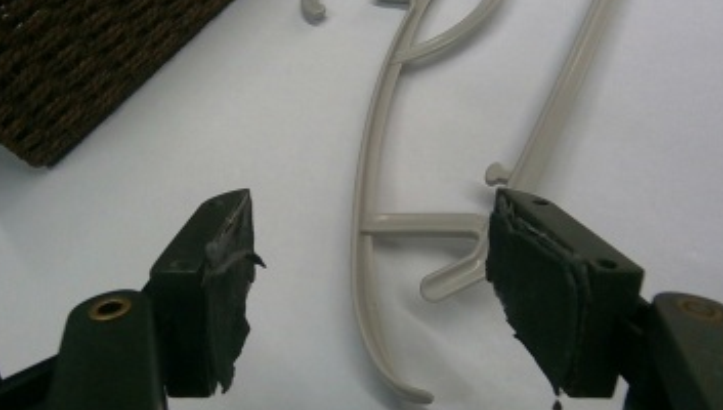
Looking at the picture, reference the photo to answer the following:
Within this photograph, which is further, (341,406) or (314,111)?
(314,111)

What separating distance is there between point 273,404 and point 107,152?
0.20 metres

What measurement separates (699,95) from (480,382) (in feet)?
0.51

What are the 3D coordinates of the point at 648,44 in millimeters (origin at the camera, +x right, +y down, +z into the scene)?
(136, -77, 218)

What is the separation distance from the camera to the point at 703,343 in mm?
62

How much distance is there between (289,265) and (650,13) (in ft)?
0.71

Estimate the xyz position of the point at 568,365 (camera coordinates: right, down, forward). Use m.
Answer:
(0.034, 0.027, 0.076)

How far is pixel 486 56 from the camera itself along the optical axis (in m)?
0.24

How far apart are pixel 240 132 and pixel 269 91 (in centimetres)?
3.3

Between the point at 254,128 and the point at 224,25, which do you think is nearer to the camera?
the point at 254,128

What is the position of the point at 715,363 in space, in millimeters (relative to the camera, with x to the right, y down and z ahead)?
(44, 20, 58)

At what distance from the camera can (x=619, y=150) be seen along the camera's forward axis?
19.5cm

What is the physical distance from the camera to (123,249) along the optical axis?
0.23 meters

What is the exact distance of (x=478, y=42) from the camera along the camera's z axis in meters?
0.24

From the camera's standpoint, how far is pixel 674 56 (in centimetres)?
21.1

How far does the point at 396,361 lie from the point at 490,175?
0.276 feet

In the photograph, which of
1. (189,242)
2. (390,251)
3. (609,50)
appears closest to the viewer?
(189,242)

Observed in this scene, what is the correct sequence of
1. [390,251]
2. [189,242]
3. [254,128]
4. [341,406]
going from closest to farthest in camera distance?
[189,242]
[341,406]
[390,251]
[254,128]

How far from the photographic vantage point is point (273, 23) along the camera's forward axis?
298mm

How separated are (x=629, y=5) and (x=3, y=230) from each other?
1.240ft

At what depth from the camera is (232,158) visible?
24.5 cm

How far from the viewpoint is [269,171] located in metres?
0.23

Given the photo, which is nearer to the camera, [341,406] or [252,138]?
[341,406]
